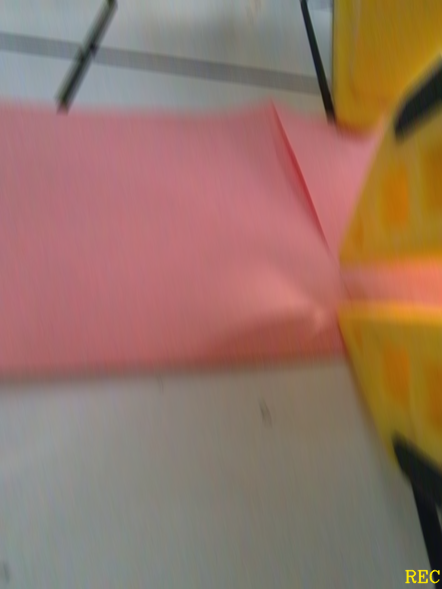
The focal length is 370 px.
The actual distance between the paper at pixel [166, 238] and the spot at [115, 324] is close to 0.029 m.
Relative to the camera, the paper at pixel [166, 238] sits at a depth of 0.099 m.
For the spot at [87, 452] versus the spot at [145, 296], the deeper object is the spot at [145, 296].
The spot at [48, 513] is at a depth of 0.063 m.
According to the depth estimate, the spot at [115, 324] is 0.084 m from the camera.
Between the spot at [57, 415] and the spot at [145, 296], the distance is 0.032 m.
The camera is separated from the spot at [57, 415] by 0.072 m.
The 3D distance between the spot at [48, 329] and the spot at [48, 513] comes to 0.037 m.
